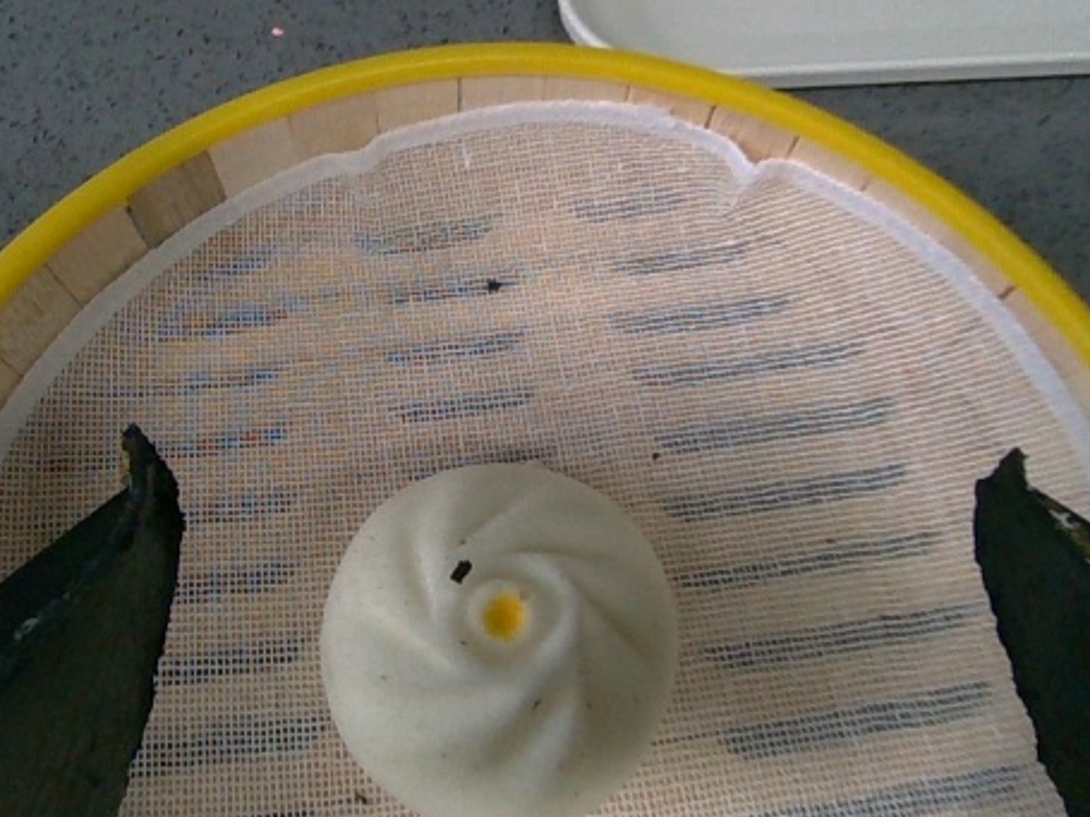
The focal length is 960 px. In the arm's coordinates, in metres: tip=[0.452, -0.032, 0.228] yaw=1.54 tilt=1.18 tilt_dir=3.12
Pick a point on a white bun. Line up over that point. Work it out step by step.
White bun: pixel (494, 650)
Spot straight below the gripper: (545, 642)
Gap right in the picture ≈ -0.008 m
Gap up in the picture ≈ -0.001 m
Picture right, in the arm's axes = (cos(yaw), sin(yaw)) = (cos(1.54), sin(1.54)) = (0.031, 1.000)
Picture up, in the arm's axes = (-sin(yaw), cos(yaw)) = (-1.000, 0.031)
Move = gap right * picture right + gap up * picture up = -0.008 * (0.031, 1.000) + (-0.001) * (-1.000, 0.031) = (0.001, -0.008) m
New position = tip + move = (0.452, -0.032) + (0.001, -0.008) = (0.453, -0.040) m
Distance to move = sqrt(0.001^2 + (-0.008)^2) = 0.008 m
Lined up before the move (within 0.02 m)? 0.008 < 0.02, so yes
